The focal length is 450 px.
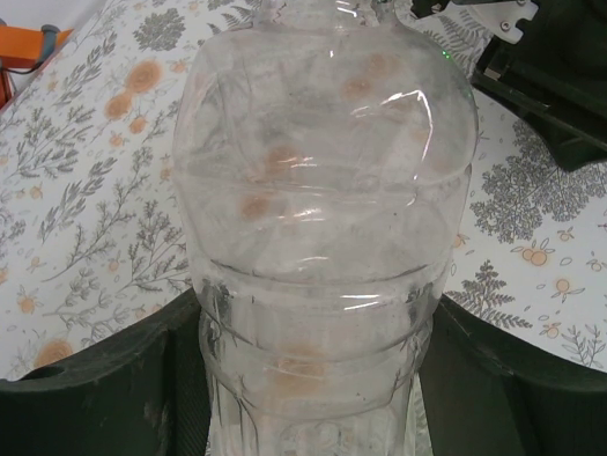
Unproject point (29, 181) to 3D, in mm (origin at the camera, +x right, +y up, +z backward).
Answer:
(-286, 49, -475)

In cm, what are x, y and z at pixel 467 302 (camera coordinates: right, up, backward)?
(11.9, -5.4, -32.5)

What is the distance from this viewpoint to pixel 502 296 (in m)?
0.320

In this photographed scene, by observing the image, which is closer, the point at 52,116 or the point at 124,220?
the point at 124,220

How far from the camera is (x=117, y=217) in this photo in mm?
430

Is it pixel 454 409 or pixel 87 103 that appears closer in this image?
pixel 454 409

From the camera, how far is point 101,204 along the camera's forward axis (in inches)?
17.35

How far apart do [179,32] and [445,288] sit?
0.381 m

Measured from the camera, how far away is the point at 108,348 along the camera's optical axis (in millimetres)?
90

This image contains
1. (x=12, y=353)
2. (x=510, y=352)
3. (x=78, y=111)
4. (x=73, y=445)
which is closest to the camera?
(x=73, y=445)

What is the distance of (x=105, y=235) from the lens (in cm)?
42.7

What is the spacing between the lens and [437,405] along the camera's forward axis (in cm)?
11.0

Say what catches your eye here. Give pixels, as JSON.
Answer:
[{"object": "clear bottle", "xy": [323, 241]}]

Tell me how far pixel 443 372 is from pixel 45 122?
1.720 ft

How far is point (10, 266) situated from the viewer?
445mm

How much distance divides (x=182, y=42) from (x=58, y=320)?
30.4cm

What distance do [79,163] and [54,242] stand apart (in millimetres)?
84

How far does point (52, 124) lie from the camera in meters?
0.492
